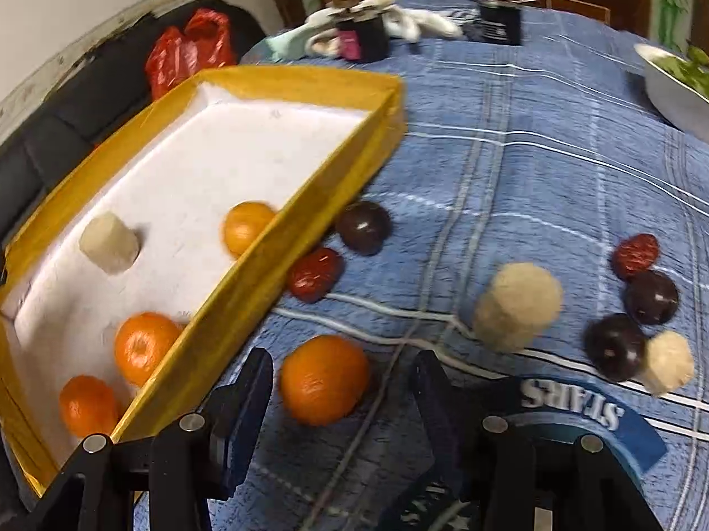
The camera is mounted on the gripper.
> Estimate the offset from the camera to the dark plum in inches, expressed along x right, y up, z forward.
(0.5, 0.8, 6.4)
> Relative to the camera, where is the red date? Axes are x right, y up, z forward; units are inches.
(-0.4, -0.1, 6.1)
